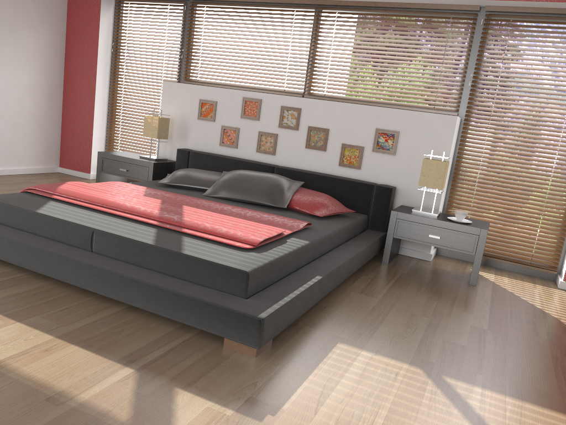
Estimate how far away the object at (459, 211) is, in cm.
366.1
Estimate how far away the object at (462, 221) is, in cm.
368.8
